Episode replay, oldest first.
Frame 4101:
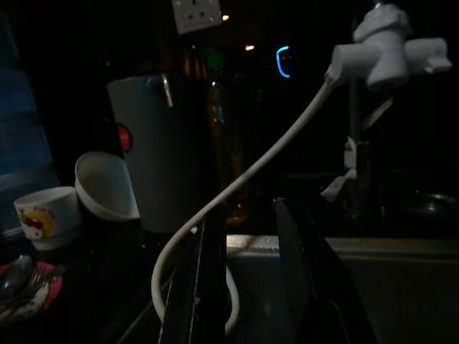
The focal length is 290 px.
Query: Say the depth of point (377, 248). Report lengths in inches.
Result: Looks like 15.2in.
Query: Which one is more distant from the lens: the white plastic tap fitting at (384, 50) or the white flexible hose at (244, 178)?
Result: The farther one is the white flexible hose.
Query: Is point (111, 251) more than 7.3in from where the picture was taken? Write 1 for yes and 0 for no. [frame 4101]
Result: 1
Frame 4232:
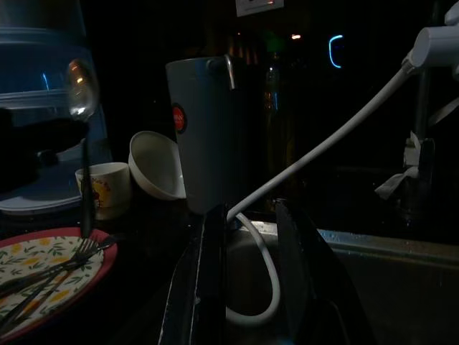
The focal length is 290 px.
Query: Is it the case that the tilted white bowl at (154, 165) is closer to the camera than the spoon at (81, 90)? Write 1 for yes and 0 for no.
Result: 0
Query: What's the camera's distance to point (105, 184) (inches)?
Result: 17.9in from the camera.
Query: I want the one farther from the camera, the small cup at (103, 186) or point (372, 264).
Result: I'd go with the small cup at (103, 186).
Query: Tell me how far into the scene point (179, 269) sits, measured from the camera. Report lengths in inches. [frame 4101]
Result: About 3.0in from the camera.
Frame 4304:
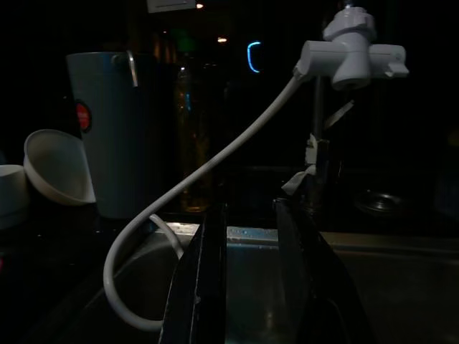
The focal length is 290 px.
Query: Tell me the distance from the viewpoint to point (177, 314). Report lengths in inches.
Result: Point (177, 314) sits about 2.4in away.
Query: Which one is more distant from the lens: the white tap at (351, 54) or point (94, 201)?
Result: The farther one is point (94, 201).
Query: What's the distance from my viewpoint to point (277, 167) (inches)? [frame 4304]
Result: Somewhere near 19.9in.
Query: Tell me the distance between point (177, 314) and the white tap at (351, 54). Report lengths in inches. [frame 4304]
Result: Around 9.4in, point to point.
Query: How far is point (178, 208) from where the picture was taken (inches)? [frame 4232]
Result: That's 19.9in.
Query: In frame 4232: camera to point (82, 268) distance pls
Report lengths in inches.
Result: Its depth is about 12.6in.
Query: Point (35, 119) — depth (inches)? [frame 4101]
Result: The camera is 21.9in from point (35, 119).
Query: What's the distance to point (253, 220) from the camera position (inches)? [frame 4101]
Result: 18.8in.
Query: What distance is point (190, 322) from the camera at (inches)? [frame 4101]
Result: Estimated at 2.4in.
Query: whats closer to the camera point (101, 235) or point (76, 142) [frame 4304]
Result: Point (101, 235) is the nearer one.
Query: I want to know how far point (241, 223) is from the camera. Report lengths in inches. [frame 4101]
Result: 18.6in or so.
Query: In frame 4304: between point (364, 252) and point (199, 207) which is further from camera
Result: Point (199, 207) lies farther out.
